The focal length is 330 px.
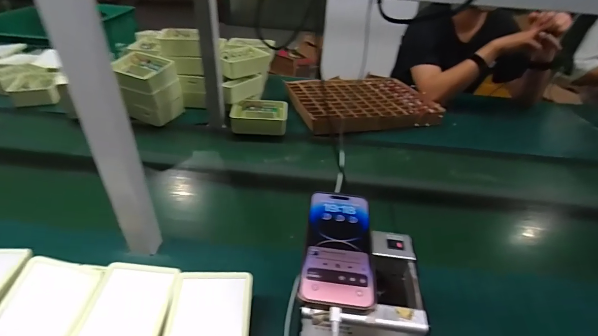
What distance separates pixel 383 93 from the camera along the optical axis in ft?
3.448

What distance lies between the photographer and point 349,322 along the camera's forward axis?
323mm

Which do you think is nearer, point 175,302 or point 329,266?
point 329,266

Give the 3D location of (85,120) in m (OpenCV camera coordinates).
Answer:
(-0.256, -0.057, 0.397)

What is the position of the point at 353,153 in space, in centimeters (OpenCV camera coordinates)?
(14.4, -3.9, 88.7)

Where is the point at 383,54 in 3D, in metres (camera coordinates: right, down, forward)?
(0.547, -0.738, 2.150)

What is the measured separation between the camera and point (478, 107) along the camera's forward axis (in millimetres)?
1303

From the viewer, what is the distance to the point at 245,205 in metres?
0.697

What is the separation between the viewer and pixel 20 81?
977mm

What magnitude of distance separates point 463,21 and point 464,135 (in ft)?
1.463

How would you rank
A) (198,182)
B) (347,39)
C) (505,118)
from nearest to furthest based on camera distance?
(198,182)
(505,118)
(347,39)

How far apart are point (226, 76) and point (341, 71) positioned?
152.3 centimetres

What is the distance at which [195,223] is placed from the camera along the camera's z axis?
692 millimetres

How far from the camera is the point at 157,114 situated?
2.867 feet

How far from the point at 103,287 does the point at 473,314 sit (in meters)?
0.561

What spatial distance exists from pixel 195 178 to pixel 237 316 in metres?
0.377

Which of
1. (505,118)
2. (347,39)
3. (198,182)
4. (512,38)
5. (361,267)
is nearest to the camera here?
(361,267)

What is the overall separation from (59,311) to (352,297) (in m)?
0.369

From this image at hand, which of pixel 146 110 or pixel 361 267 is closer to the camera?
pixel 361 267

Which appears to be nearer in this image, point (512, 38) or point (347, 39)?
point (512, 38)

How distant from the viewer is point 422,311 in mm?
332

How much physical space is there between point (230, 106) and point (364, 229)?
0.614 meters

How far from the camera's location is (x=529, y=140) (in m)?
1.229
